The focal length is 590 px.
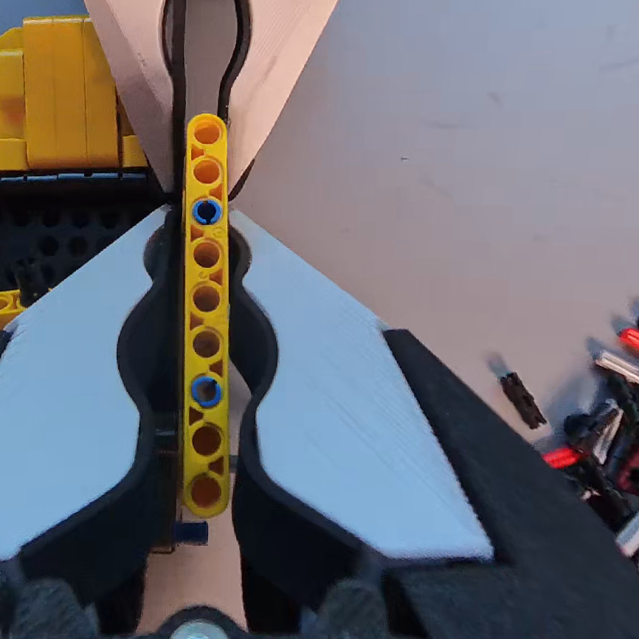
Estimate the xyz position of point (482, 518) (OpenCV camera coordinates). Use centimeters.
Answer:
(1.7, 2.2, 7.4)

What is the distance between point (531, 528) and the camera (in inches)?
2.93

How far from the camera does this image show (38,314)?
0.091 metres

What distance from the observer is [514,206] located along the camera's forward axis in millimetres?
200

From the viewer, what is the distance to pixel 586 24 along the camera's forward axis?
0.214m

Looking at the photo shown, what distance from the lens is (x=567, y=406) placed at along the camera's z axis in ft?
0.634

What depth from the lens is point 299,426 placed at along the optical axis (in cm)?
8.1

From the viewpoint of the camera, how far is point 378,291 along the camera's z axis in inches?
7.45

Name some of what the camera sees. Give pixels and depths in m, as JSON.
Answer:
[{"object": "long yellow perforated beam", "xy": [206, 313], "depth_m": 0.105}]

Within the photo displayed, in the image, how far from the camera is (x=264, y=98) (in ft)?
0.426
